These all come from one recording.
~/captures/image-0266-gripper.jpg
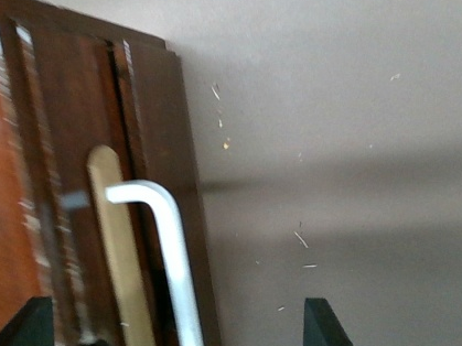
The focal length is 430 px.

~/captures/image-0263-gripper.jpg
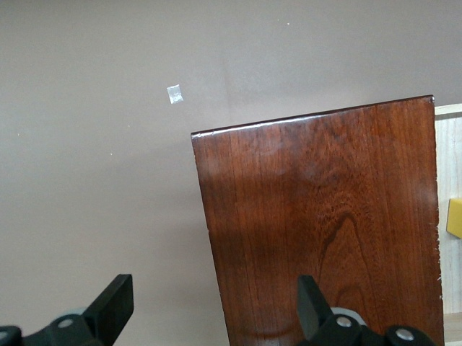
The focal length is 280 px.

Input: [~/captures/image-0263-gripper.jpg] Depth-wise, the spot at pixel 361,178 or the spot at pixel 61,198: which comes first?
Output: The spot at pixel 361,178
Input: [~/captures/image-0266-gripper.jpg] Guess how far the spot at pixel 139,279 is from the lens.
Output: About 224 mm
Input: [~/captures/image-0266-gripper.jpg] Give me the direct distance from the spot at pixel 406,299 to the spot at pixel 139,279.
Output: About 237 mm
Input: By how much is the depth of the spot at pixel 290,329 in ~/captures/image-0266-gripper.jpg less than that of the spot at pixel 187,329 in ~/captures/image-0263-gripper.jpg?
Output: 197 mm
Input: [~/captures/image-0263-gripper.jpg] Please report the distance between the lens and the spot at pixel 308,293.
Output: About 125 mm
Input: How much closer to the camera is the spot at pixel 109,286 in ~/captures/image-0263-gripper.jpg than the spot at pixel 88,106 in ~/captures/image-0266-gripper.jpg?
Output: 64 mm
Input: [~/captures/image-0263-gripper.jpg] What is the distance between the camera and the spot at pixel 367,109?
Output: About 289 mm
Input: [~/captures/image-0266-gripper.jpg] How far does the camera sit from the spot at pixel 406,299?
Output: About 359 mm
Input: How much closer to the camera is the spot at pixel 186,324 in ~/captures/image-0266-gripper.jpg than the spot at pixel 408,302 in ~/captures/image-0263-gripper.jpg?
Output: 107 mm
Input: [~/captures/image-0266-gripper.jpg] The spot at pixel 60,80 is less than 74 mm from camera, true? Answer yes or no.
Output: No
